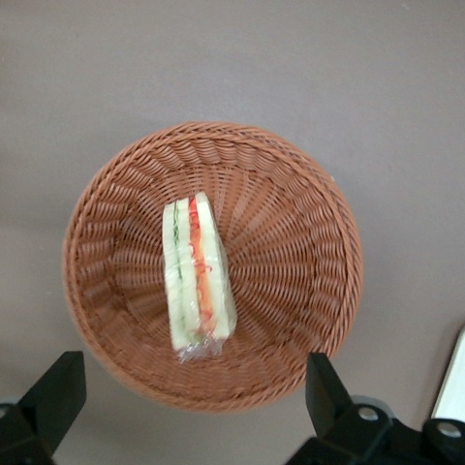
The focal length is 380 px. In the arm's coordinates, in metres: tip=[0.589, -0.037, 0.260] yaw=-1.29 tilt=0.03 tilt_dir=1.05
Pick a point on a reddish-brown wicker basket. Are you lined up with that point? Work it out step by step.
Reddish-brown wicker basket: at (285, 222)
Where the gripper would land: (215, 271)
Error right in the picture ≈ 0.070 m
Error up in the picture ≈ 0.034 m
Picture right, in the arm's axes = (cos(yaw), sin(yaw)) = (cos(-1.29), sin(-1.29)) = (0.277, -0.961)
Picture up, in the arm's axes = (-sin(yaw), cos(yaw)) = (0.961, 0.277)
Move = error right · picture right + error up · picture up = 0.070 · (0.277, -0.961) + 0.034 · (0.961, 0.277) = (0.052, -0.058) m
Target = tip + move = (0.589, -0.037) + (0.052, -0.058) = (0.641, -0.095) m
Distance to move = √(0.052² + (-0.058)²) = 0.078 m
Lined up (within 0.02 m)? 0.078 ≥ 0.02, so no
